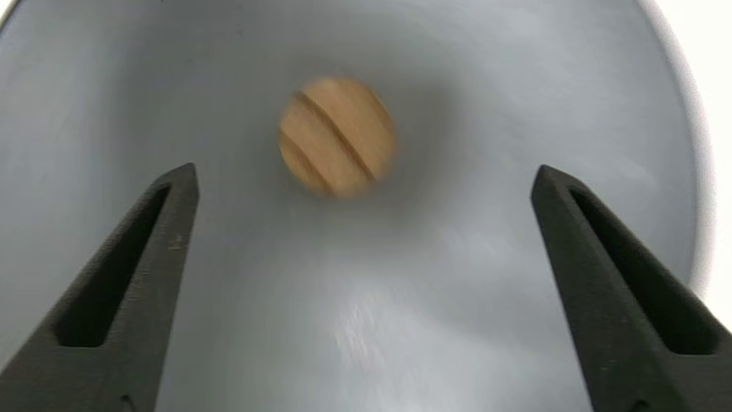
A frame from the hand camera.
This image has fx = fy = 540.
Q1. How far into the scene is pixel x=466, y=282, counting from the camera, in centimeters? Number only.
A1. 20.2

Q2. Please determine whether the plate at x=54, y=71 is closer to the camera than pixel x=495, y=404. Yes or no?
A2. Yes.

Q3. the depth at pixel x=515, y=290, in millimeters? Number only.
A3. 202

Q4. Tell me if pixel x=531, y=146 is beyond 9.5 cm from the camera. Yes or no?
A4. Yes.

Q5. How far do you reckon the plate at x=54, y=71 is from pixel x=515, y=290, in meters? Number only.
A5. 0.177

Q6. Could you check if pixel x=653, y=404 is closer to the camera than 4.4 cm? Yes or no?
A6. No.

